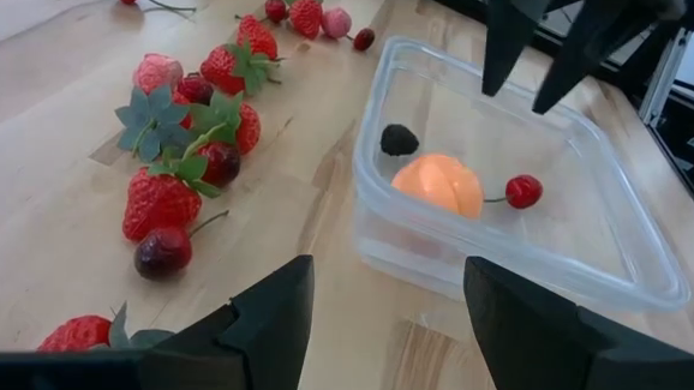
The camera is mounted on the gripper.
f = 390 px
1. Need to know how much deeper the spot at [683, 24] is than the spot at [192, 99]. Report lengths in m. No need to be exact.
0.30
2. The spot at [562, 370] vs the spot at [96, 346], which is nearer the lens?
spot at [562, 370]
3. what depth is the spot at [298, 295] at
Report lengths in m. No need to be exact.
0.09
4. Depth estimate for the spot at [364, 48], please. Report lengths in m. No need to be exact.
0.40
5. How far away from the viewer does the spot at [334, 329] sit? Report lengths in m. No need to be exact.
0.18
6. Report the point-to-point distance between the spot at [364, 48] and the spot at [192, 99]. Report lengths in m. No need to be exact.
0.23
